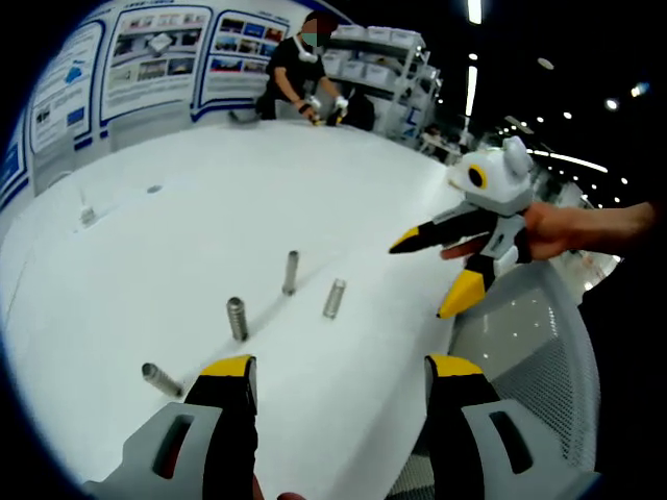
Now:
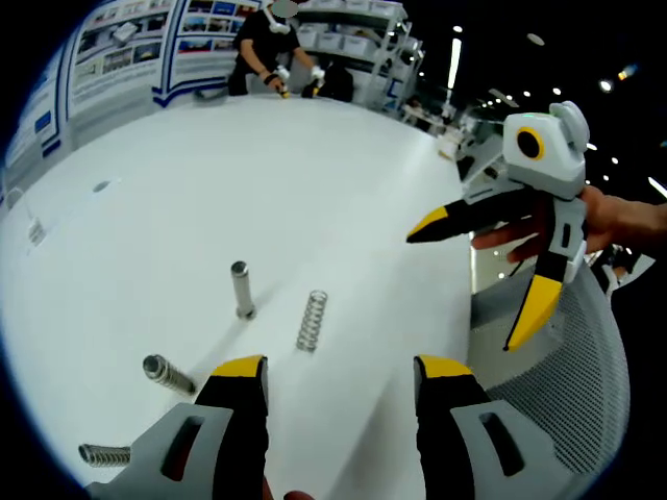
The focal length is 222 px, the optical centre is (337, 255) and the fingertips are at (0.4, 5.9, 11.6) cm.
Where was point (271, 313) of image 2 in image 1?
[305, 293]
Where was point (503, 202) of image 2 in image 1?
[463, 221]
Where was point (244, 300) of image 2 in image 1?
[290, 280]
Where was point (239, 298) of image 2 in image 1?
[287, 277]
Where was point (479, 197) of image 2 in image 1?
[444, 218]
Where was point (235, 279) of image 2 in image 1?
[289, 261]
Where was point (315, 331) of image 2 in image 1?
[336, 306]
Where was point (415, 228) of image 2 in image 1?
[396, 242]
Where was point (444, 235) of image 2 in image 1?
[417, 248]
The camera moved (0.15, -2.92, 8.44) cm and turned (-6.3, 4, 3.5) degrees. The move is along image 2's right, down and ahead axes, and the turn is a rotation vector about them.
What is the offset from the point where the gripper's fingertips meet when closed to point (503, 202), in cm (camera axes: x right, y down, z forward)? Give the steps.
Same point in image 1: (463, 221)
Lens distortion: too large to triangulate
Depth by eye ~ 15.1 cm
Right of the camera ~ 14.7 cm
Down from the camera ~ -4.7 cm
From the fingertips = (right, down, depth) - fingertips = (14.7, -4.7, 15.1) - (0.4, 5.9, 11.6) = (14.3, -10.6, 3.5) cm
Is that point where the fingertips would close? no
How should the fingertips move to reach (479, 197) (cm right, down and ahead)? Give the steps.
Same point in image 1: (444, 218)
Lens distortion: too large to triangulate
Depth by eye ~ 16.8 cm
Right of the camera ~ 13.1 cm
Down from the camera ~ -5.3 cm
From the fingertips = (right, down, depth) - fingertips = (13.1, -5.3, 16.8) - (0.4, 5.9, 11.6) = (12.7, -11.2, 5.2) cm
Is that point where the fingertips would close? no
